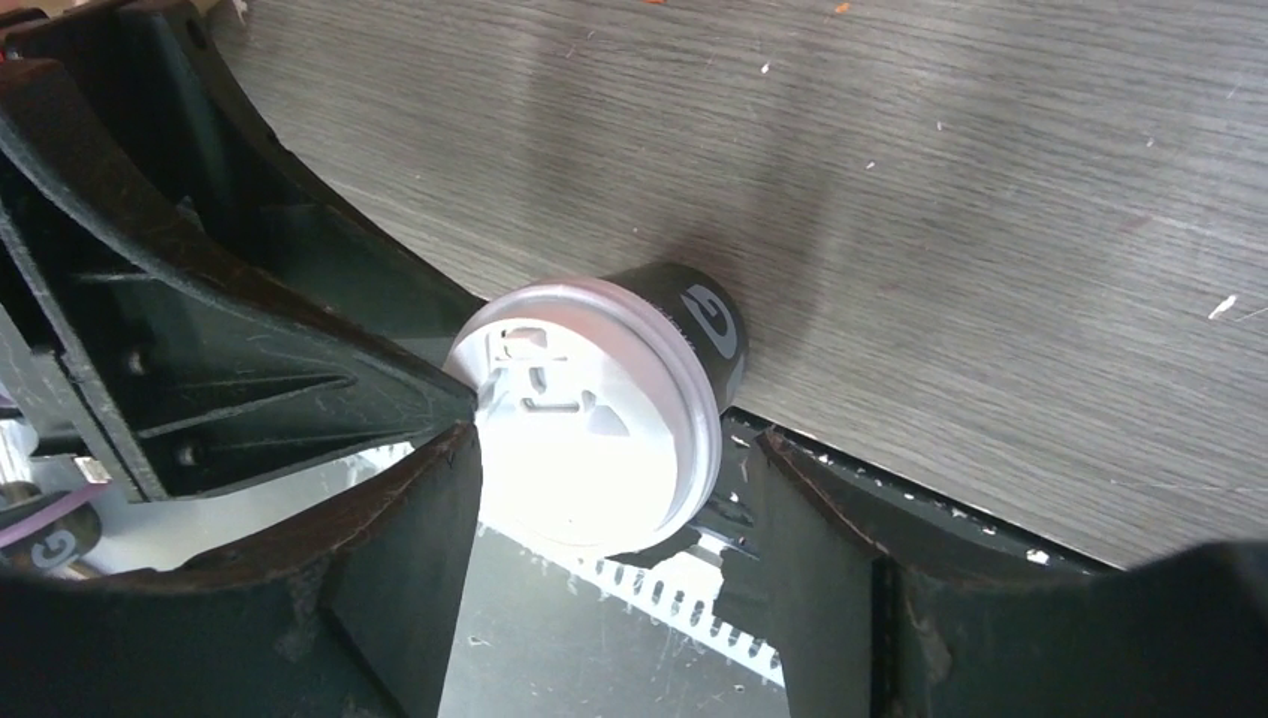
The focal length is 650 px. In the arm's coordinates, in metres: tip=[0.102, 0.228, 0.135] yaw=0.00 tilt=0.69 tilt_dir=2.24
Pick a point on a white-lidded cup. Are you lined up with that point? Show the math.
White-lidded cup: at (595, 359)
Going straight down, the gripper lands at: (651, 412)
Offset right in the image ≈ -0.015 m
Offset up in the image ≈ 0.013 m
Image right, in the arm's axes = (cos(yaw), sin(yaw)) = (cos(0.00), sin(0.00)) = (1.000, 0.000)
Image up, in the arm's axes = (-sin(yaw), cos(yaw)) = (0.000, 1.000)
Move = offset right · image right + offset up · image up = -0.015 · (1.000, 0.000) + 0.013 · (0.000, 1.000) = (-0.015, 0.013) m
New position = tip + move = (0.102, 0.228) + (-0.015, 0.013) = (0.087, 0.241) m
Distance to move = √((-0.015)² + 0.013²) = 0.01985 m
Lined up (within 0.02 m)? 0.01985 < 0.02, so yes
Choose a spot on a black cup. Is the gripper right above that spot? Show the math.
Black cup: at (679, 290)
Going straight down, the gripper lands at: (651, 412)
Offset right in the image ≈ -0.019 m, ignoring height (the point only appears right of the landing spot because of the viewpoint)
Offset up in the image ≈ 0.016 m
Image right, in the arm's axes = (cos(yaw), sin(yaw)) = (cos(0.00), sin(0.00)) = (1.000, 0.000)
Image up, in the arm's axes = (-sin(yaw), cos(yaw)) = (0.000, 1.000)
Move = offset right · image right + offset up · image up = -0.019 · (1.000, 0.000) + 0.016 · (0.000, 1.000) = (-0.019, 0.016) m
New position = tip + move = (0.102, 0.228) + (-0.019, 0.016) = (0.083, 0.244) m
Distance to move = √((-0.019)² + 0.016²) = 0.025 m
Lined up (within 0.02 m)? 0.025 ≥ 0.02, so no
